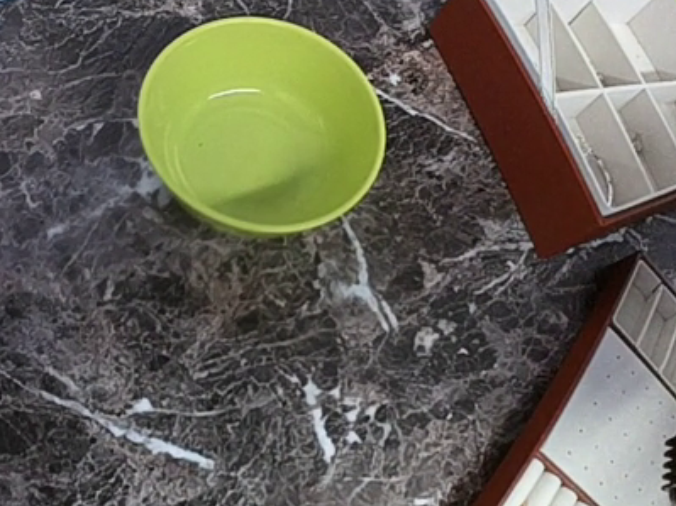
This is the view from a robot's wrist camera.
quick q: the spot at (16, 207) farther from cam than the spot at (664, 383)? (yes/no)
Answer:
no
Quick one: depth of the spot at (417, 273)? A rough figure will do.
Answer:
That's 12 in.
How far from the camera would you say the spot at (243, 445) is? A rough figure will do.
Answer:
Approximately 10 in.
camera to the spot at (177, 70) distance pls
A rough figure will do.
Answer:
Its depth is about 10 in.
